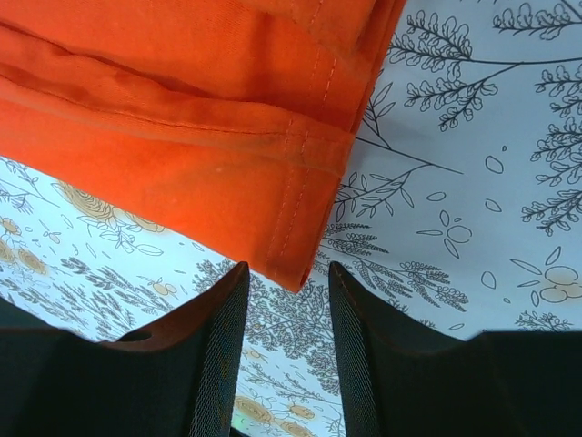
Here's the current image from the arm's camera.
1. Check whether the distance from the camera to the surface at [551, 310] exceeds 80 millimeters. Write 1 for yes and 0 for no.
1
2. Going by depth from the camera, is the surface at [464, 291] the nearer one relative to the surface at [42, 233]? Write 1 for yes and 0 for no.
1
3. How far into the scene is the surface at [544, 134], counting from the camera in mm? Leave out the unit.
101
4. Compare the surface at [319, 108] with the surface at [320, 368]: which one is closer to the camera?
surface at [319, 108]
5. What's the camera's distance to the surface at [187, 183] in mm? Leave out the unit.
151
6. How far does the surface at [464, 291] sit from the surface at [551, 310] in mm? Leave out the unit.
31
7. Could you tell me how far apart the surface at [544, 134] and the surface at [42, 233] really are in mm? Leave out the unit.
297
